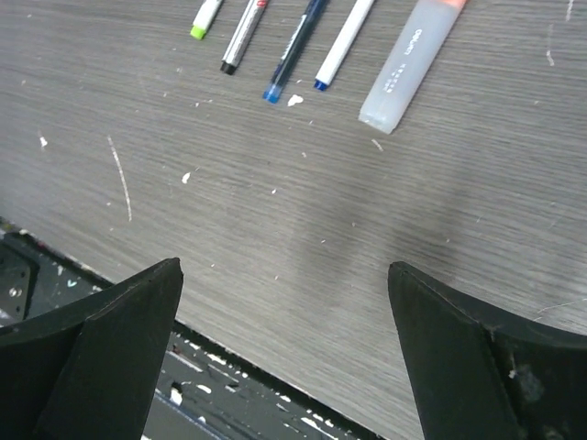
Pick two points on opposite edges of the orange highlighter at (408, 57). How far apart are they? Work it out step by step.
Actual size ≈ 2.3 cm
Opposite edges: (393, 49), (428, 68)
Size in the image = sqrt((428 - 393)^2 + (68 - 49)^2) = 40 px
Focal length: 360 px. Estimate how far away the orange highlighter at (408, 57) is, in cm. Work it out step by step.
Depth = focal length * actual size / size in the image = 360 * 2.3 / 40 = 20.7 cm
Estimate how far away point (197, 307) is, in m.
0.288
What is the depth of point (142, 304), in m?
0.111
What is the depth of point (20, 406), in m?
0.063
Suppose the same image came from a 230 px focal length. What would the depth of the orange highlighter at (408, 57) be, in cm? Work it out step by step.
Depth = focal length * actual size / size in the image = 230 * 2.3 / 40 = 13.2 cm
